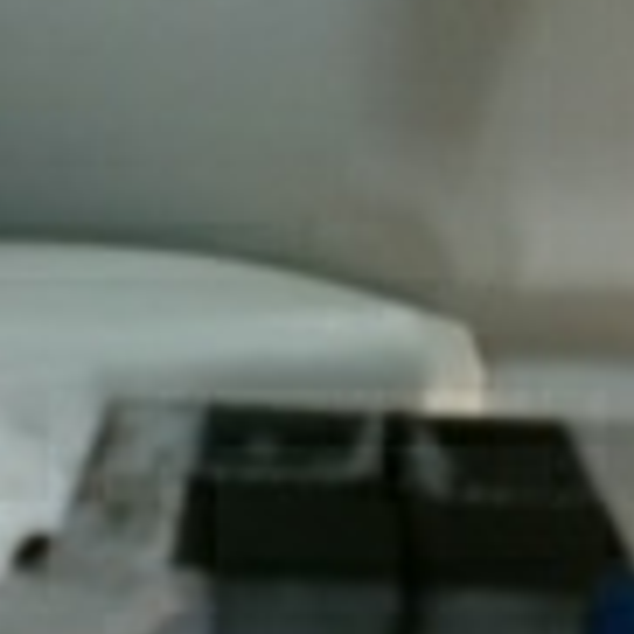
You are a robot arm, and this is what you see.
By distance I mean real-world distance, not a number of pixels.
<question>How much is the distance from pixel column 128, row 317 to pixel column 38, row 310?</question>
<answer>6 mm</answer>
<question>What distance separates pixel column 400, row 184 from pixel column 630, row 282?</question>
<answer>19 mm</answer>
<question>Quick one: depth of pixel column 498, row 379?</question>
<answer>85 mm</answer>
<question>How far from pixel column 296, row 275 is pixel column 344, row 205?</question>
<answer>7 mm</answer>
